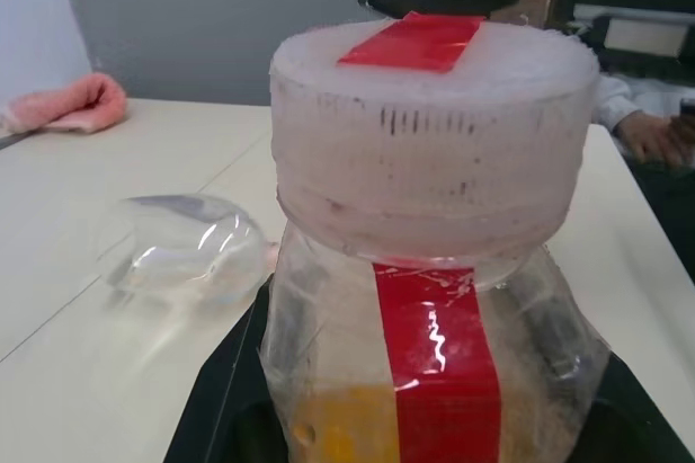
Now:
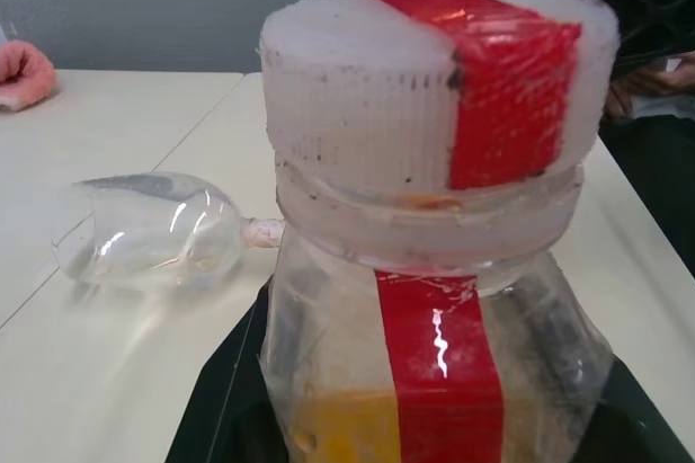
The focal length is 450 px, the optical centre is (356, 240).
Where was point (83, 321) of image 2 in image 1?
[115, 325]
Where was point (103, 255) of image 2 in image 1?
[138, 266]
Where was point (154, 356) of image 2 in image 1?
[171, 363]
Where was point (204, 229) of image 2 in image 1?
[230, 250]
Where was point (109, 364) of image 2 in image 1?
[131, 366]
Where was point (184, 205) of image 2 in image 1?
[214, 226]
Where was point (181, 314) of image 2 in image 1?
[201, 327]
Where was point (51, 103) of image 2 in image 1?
[119, 127]
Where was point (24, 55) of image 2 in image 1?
[102, 85]
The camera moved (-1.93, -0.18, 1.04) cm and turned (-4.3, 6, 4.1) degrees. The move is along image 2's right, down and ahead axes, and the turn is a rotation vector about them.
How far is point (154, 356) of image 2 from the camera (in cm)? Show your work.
Match in image 1: (171, 363)
Lens distortion: small
Corrected for the turn = (171, 363) rotated by (4.3, -6, -4.1) degrees = (126, 347)
Parallax in x = 126 - 154 = -28 px
Pixels from centre = 126 - 356 = -230 px
Depth = (focal length * move right - pixels from centre * move ahead) / parallax = (450 * (-1.93) - (-230) * 1.04) / (-28) = (-868.5 - (-239.2)) / (-28) = -629.3 / (-28) = 22.5 cm
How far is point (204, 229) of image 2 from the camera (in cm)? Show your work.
Match in image 1: (230, 250)
Lens distortion: small
Corrected for the turn = (230, 250) rotated by (4.3, -6, -4.1) degrees = (177, 227)
Parallax in x = 177 - 204 = -27 px
Pixels from centre = 177 - 356 = -179 px
Depth = (focal length * move right - pixels from centre * move ahead) / parallax = (450 * (-1.93) - (-179) * 1.04) / (-27) = (-868.5 - (-186.16)) / (-27) = -682.34 / (-27) = 25.3 cm
